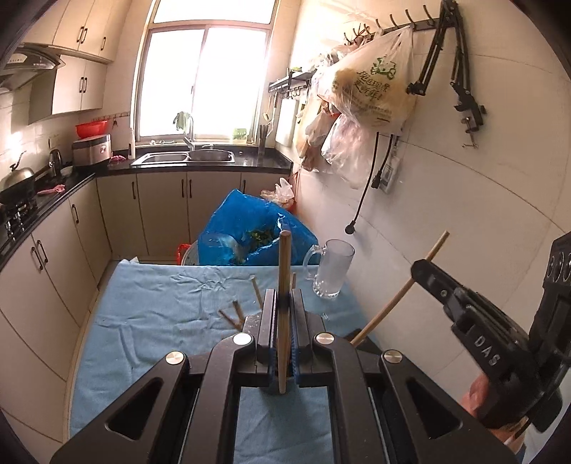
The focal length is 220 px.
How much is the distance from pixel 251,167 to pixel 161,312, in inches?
roughly 45.4 in
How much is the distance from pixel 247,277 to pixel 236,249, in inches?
roughly 10.7 in
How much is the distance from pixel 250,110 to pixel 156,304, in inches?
roughly 71.6 in
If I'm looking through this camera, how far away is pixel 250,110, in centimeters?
171.3 cm.
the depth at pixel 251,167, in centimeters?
Maybe 139.5 cm.
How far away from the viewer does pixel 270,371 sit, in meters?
It's about 0.069 m away.
